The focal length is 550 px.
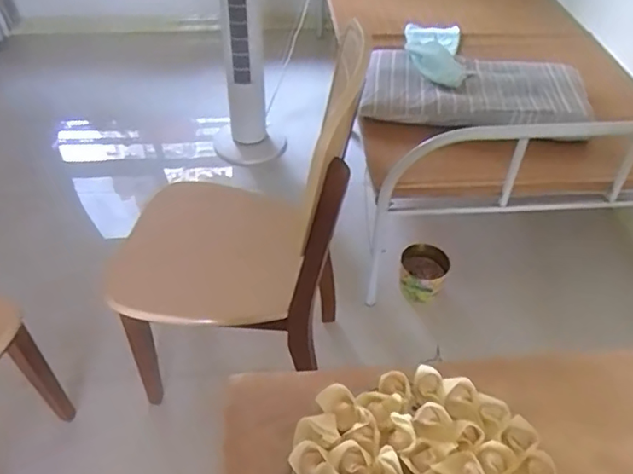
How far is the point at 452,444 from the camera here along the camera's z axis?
55.8 cm

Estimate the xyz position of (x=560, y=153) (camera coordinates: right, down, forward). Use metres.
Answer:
(0.723, -0.247, 1.632)

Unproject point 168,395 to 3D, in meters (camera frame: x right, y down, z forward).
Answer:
(-0.407, 0.438, 1.513)

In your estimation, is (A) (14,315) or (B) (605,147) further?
(B) (605,147)

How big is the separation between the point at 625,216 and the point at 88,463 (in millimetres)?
1885

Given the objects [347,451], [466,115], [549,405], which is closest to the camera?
[347,451]

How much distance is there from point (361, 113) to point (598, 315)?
1153 mm

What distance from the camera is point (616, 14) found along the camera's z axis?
7.042 ft

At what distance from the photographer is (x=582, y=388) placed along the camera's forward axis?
0.63m

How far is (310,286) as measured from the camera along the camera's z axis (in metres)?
1.10

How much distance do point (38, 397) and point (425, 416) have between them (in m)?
1.20

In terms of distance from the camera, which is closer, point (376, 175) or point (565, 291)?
point (376, 175)

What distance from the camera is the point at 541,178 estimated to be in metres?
1.60

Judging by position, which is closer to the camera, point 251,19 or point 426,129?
point 426,129

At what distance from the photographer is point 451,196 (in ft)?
5.06

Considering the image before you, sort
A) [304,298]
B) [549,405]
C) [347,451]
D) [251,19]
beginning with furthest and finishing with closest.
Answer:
[251,19] → [304,298] → [549,405] → [347,451]

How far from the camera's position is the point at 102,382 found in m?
1.50

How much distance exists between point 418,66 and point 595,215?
0.88 metres

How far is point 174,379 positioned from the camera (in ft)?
4.95

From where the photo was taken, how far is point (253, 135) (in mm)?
2443

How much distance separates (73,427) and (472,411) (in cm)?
123.5

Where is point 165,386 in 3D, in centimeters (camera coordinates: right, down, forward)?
(-41.3, 41.1, 150.7)

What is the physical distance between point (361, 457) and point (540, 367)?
0.25m
